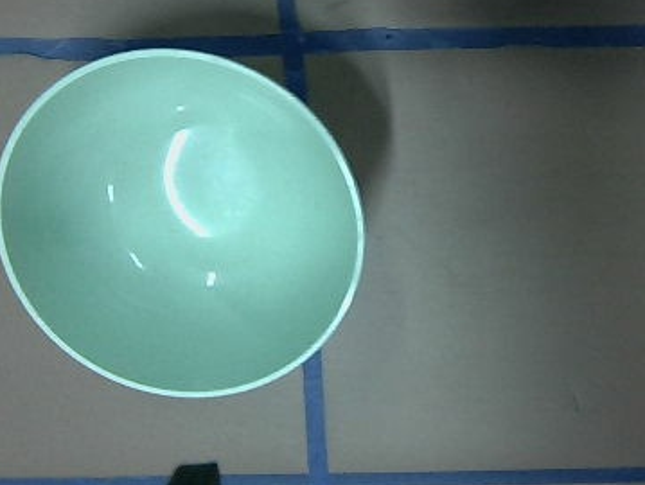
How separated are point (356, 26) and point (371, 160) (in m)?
0.065

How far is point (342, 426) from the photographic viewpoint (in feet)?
1.491

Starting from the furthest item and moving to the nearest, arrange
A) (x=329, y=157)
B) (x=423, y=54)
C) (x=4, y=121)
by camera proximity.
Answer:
(x=4, y=121) > (x=423, y=54) > (x=329, y=157)

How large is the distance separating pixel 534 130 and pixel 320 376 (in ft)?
0.555

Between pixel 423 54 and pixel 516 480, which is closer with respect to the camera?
pixel 423 54

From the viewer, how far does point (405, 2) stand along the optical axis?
372mm

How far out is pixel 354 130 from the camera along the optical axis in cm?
39.7

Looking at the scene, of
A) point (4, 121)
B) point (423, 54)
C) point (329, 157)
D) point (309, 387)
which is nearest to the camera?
point (329, 157)

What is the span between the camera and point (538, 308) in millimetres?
421

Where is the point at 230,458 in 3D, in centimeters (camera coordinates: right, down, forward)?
(-4.8, 11.6, 46.6)

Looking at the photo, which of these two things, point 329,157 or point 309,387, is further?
point 309,387

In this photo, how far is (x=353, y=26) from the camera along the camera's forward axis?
0.378 metres

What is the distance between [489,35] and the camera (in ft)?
1.228

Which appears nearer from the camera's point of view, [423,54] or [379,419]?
[423,54]

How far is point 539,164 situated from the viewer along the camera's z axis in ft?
1.293

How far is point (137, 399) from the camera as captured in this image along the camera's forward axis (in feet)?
1.501

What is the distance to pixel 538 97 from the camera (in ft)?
1.256

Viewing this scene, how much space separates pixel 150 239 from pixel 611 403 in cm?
25.2

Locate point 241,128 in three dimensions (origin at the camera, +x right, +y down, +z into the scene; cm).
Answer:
(-3.7, -5.3, 39.1)

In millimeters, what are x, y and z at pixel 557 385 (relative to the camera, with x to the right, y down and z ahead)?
(124, 75, 436)

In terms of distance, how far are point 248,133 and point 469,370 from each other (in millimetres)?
169

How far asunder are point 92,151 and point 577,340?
25.5cm

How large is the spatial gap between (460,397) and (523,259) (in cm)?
8.4
